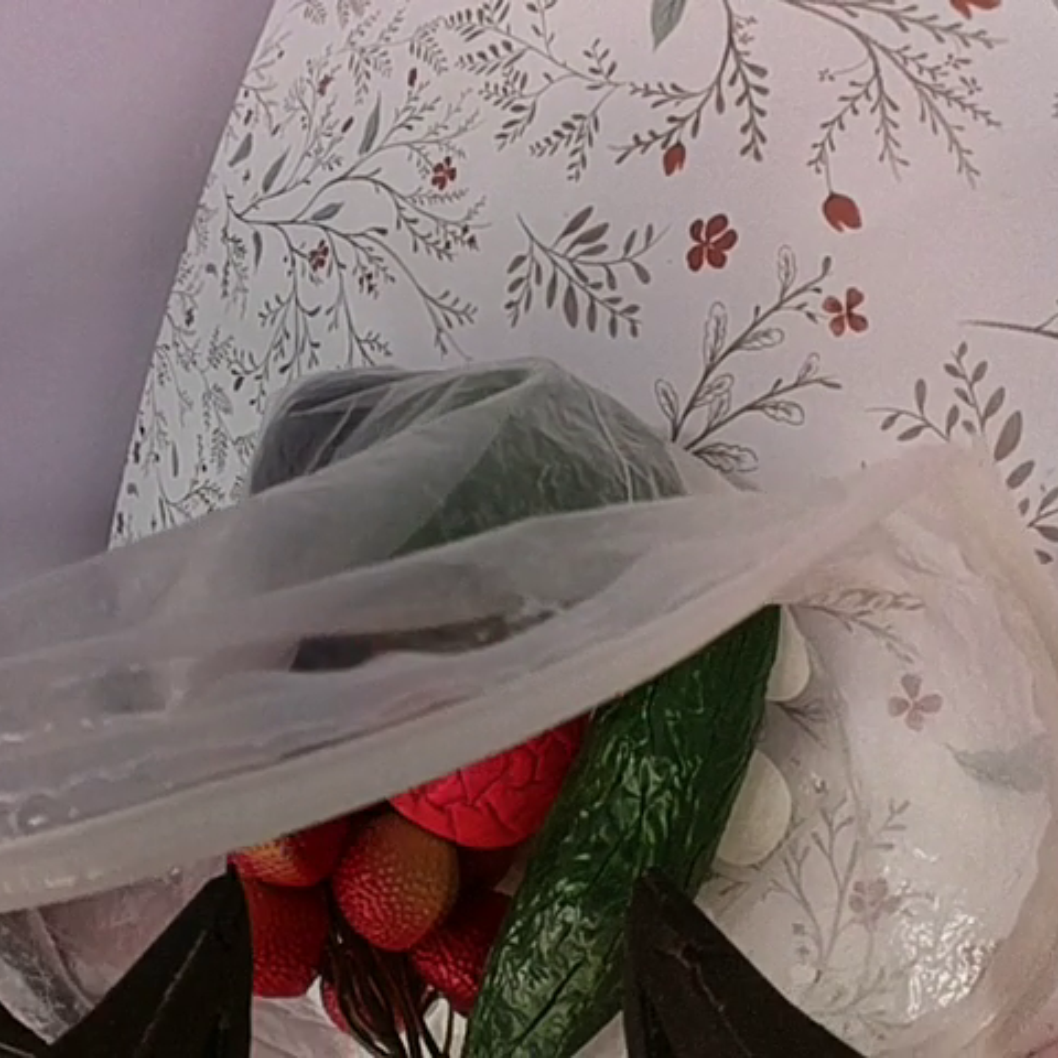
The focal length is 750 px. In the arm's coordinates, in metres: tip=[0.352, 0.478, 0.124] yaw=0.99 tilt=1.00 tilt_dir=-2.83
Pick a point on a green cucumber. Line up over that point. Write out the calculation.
Green cucumber: pixel (657, 772)
Where the gripper would land: (732, 789)
Offset right in the image: about -0.011 m
Offset up in the image: about 0.006 m
Image right, in the arm's axes = (cos(yaw), sin(yaw)) = (cos(0.99), sin(0.99)) = (0.549, 0.836)
Image up, in the arm's axes = (-sin(yaw), cos(yaw)) = (-0.836, 0.549)
Move = offset right * image right + offset up * image up = -0.011 * (0.549, 0.836) + 0.006 * (-0.836, 0.549) = (-0.011, -0.006) m
New position = tip + move = (0.352, 0.478) + (-0.011, -0.006) = (0.341, 0.472) m
Length of the move = sqrt((-0.011)^2 + (-0.006)^2) = 0.013 m
Already lined up (within 0.02 m)? 0.013 < 0.02, so yes
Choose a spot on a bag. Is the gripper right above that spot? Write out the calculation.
Bag: pixel (898, 574)
Where the gripper would land: (732, 789)
Offset right in the image: about 0.030 m
Offset up in the image: about 0.045 m
Image right, in the arm's axes = (cos(yaw), sin(yaw)) = (cos(0.99), sin(0.99)) = (0.549, 0.836)
Image up, in the arm's axes = (-sin(yaw), cos(yaw)) = (-0.836, 0.549)
Move = offset right * image right + offset up * image up = 0.030 * (0.549, 0.836) + 0.045 * (-0.836, 0.549) = (-0.021, 0.050) m
New position = tip + move = (0.352, 0.478) + (-0.021, 0.050) = (0.331, 0.528) m
Length of the move = sqrt((-0.021)^2 + 0.050^2) = 0.054 m
Lined up (within 0.02 m)? 0.054 >= 0.02, so no
